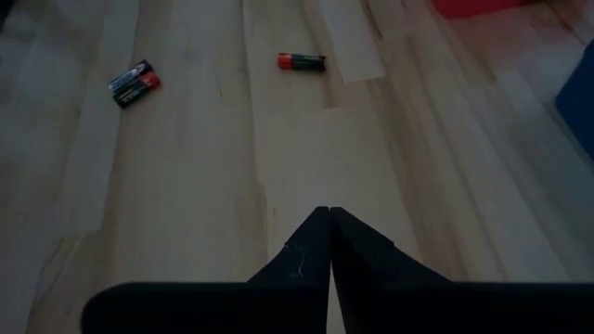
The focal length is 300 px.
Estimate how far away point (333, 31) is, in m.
0.330
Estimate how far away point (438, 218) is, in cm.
22.3
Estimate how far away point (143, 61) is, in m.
0.323
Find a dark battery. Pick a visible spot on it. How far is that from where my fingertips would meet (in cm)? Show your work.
Where the fingertips would meet: at (329, 219), depth ≈ 10.9 cm
Dark battery: at (131, 86), depth ≈ 30.9 cm
Ahead = object depth − fingertip depth = 30.9 − 10.9 = 20.0 cm
Right of the fingertips ≈ -18.5 cm
Down from the fingertips ≈ -10.3 cm
Total distance = √(ahead² + right² + down²) = √(20.0² + (-18.5)² + (-10.3)²) = 29.1 cm
